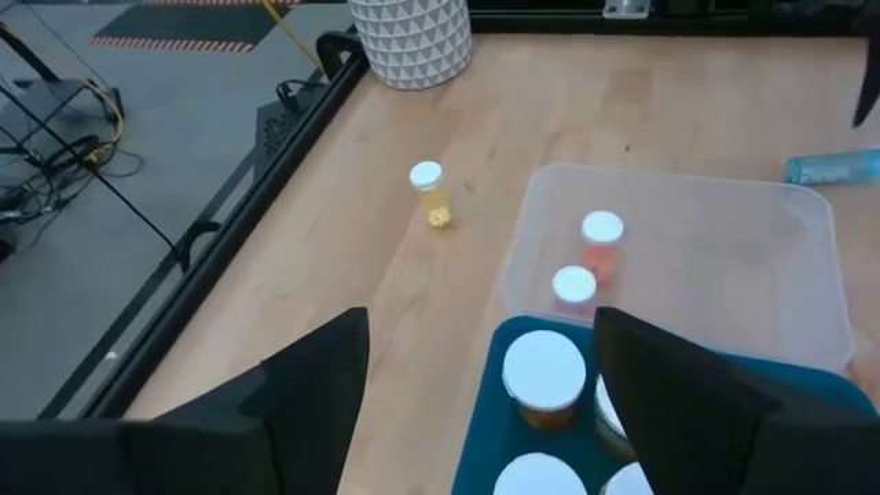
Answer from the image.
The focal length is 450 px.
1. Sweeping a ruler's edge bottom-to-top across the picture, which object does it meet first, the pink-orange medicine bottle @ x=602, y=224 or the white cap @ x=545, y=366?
the white cap
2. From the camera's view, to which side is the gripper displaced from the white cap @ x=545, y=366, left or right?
left
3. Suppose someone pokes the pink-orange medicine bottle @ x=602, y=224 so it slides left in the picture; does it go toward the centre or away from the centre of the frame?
toward the centre
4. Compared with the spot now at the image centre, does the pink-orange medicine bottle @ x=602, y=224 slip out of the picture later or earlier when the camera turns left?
earlier
